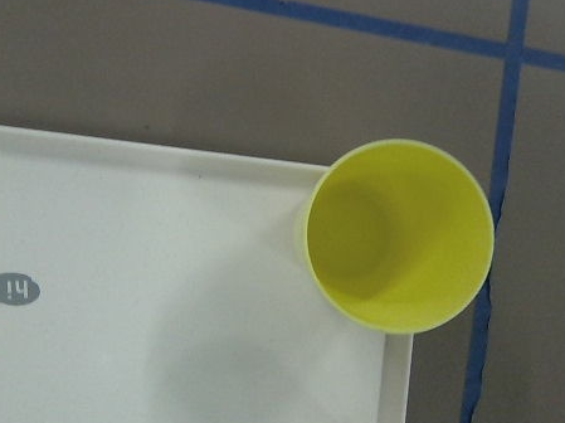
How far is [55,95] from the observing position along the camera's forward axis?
0.293 meters

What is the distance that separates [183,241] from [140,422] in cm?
9.3

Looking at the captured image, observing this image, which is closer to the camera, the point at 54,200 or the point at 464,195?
the point at 464,195

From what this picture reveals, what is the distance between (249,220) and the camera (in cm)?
30.2

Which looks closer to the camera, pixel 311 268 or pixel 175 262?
pixel 311 268

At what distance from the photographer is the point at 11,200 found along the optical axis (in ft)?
0.940

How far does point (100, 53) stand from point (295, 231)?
0.135 metres

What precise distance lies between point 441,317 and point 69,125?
200 mm

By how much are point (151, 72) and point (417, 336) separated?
7.78 inches

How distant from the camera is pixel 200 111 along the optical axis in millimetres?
303

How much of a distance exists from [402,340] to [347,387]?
3.7 centimetres

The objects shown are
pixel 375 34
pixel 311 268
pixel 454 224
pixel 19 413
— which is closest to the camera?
pixel 311 268

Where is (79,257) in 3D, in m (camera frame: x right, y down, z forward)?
(-0.101, 0.023, 0.290)

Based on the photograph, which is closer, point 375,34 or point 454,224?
point 454,224

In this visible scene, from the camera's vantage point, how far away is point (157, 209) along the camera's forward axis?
296mm

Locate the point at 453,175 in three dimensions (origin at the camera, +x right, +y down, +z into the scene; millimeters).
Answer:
(69, -14, 237)

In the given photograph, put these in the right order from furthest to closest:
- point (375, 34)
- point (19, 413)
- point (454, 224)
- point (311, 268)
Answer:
point (375, 34), point (19, 413), point (454, 224), point (311, 268)

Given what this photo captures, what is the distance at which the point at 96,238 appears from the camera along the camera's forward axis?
29.2 cm

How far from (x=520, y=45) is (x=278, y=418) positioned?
0.795 feet

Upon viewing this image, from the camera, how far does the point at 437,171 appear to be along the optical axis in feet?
0.797

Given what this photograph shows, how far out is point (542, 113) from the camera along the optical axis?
0.331 m

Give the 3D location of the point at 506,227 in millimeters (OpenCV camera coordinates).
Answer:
(123, 9, 325)

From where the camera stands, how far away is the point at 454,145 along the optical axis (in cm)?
32.2
